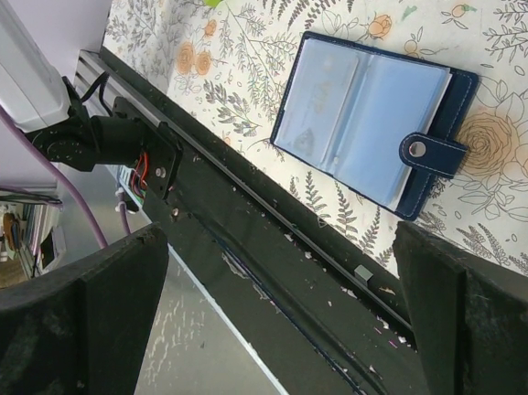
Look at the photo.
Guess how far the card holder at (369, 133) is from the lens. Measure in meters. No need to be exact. 0.28 meters
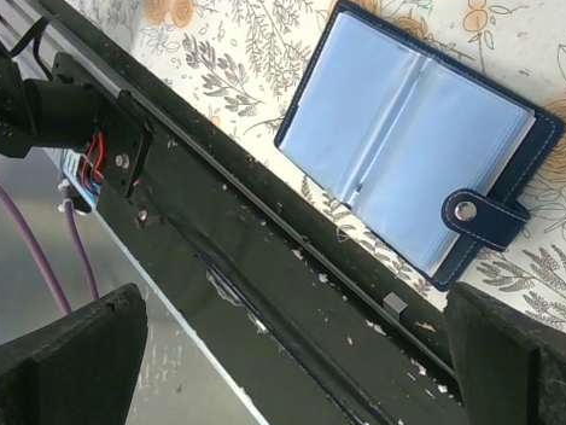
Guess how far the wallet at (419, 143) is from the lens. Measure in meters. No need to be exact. 0.28 meters
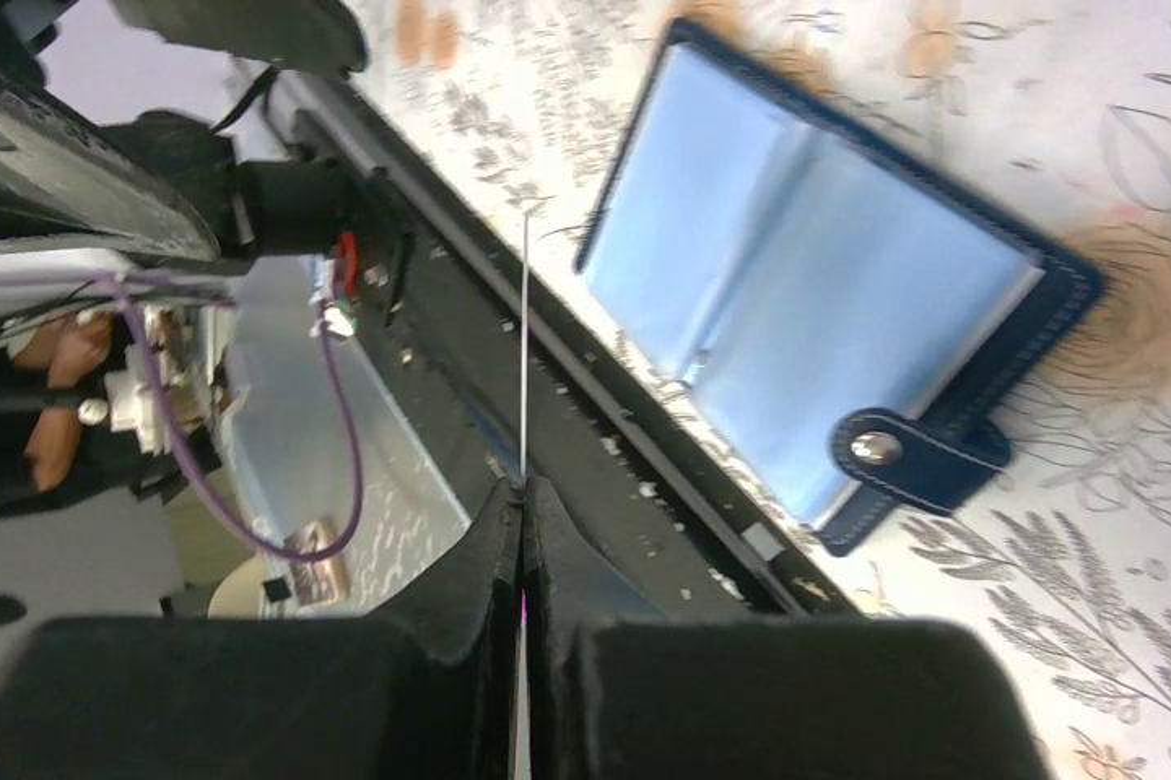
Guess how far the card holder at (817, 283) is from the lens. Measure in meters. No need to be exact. 0.20 meters
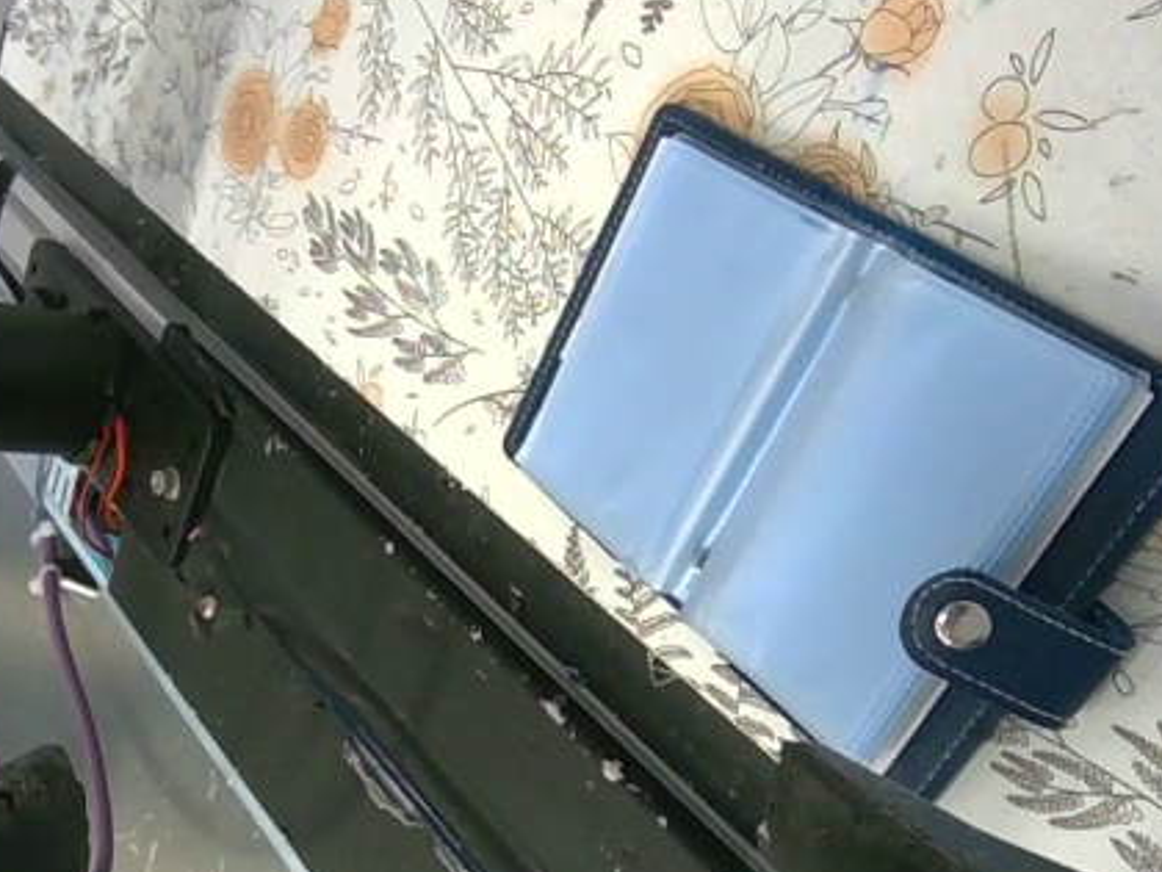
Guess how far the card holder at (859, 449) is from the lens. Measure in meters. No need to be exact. 0.26 meters
